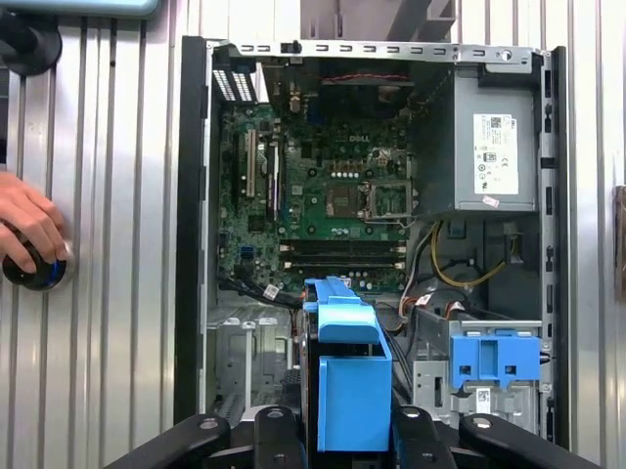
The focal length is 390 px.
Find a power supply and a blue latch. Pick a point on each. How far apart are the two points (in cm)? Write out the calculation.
Power supply: at (494, 147), depth ≈ 37.1 cm
Blue latch: at (494, 358), depth ≈ 35.6 cm
Gap in the image plane ≈ 19.9 cm
Depth gap = 37.1 - 35.6 = 1.5 cm
Distance = √(gap in the image plane² + depth gap²) = √(19.9² + 1.5²) = 20.0 cm
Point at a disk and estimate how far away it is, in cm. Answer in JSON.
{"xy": [349, 375], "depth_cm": 10.9}
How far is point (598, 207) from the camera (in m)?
0.54
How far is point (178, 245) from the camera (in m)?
0.34
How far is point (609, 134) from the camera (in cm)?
53.9
